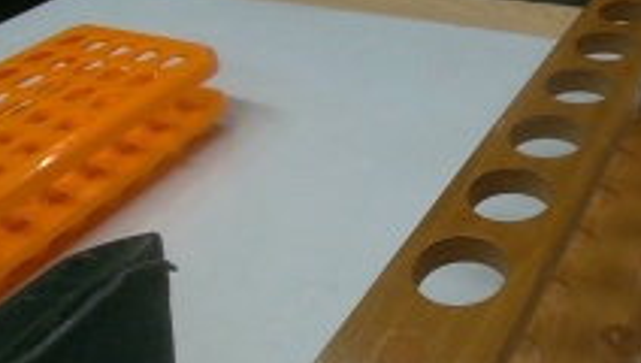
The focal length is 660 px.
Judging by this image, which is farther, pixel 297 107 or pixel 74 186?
pixel 297 107

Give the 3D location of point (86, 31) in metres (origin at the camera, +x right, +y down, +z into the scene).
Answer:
(-0.140, -0.091, 0.433)

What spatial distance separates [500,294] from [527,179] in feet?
0.15

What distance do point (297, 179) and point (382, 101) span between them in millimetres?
83

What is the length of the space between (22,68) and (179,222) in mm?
145

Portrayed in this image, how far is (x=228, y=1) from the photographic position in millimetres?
580

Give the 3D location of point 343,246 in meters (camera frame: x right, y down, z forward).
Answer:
(0.011, 0.029, 0.295)

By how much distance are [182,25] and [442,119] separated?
27.0 centimetres

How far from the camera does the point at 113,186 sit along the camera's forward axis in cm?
34.2

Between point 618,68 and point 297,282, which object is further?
point 297,282

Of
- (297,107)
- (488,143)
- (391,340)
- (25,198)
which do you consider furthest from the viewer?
(297,107)

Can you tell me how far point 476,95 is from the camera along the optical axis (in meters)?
0.38

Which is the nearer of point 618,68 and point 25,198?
point 618,68

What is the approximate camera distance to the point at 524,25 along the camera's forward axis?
485 millimetres

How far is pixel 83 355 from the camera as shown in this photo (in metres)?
0.07

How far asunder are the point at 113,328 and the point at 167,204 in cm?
28.5

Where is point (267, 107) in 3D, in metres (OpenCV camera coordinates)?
(-0.030, -0.045, 0.415)

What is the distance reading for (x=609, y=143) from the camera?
179 mm

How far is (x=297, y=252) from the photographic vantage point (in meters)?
0.30

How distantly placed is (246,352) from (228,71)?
0.25 meters

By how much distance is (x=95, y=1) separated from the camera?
0.64 meters

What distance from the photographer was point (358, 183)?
332mm

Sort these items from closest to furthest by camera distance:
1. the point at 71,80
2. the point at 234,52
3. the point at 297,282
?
the point at 297,282 → the point at 71,80 → the point at 234,52
